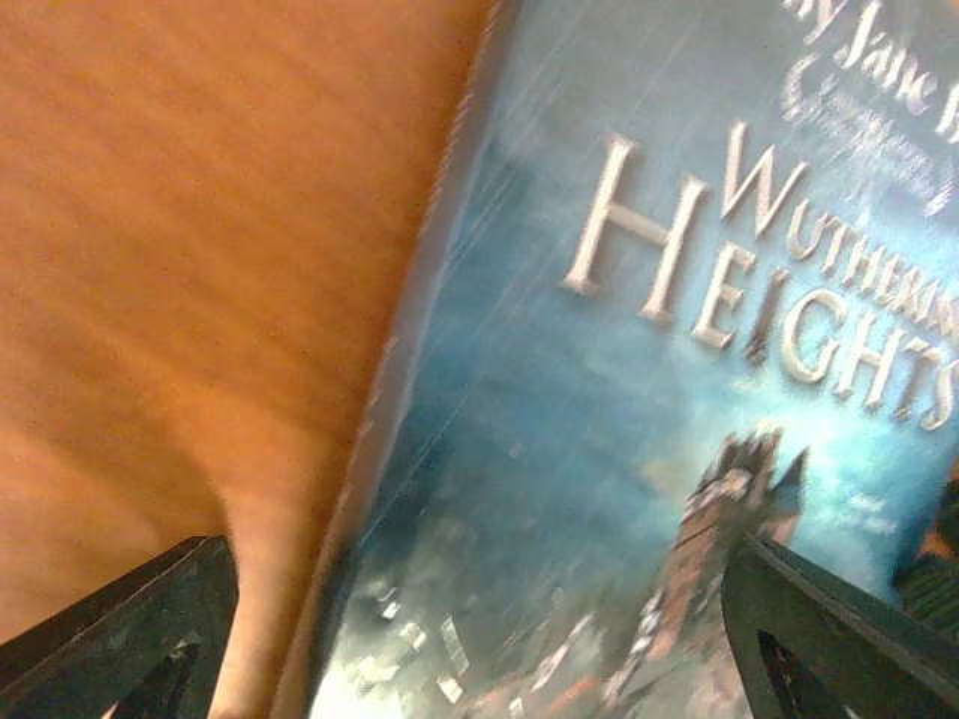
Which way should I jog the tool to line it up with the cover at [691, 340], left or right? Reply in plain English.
To grasp the cover at [691, 340], the jaws have to slide right.
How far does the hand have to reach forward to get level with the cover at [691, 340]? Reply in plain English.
In the gripper's forward direction, the gap from the tips to the cover at [691, 340] measures 0.8 in.
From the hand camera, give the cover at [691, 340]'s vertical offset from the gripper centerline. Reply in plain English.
Looking through the wrist camera, the vertical separation between the gripper's forward line and the cover at [691, 340] is 1.3 in up.
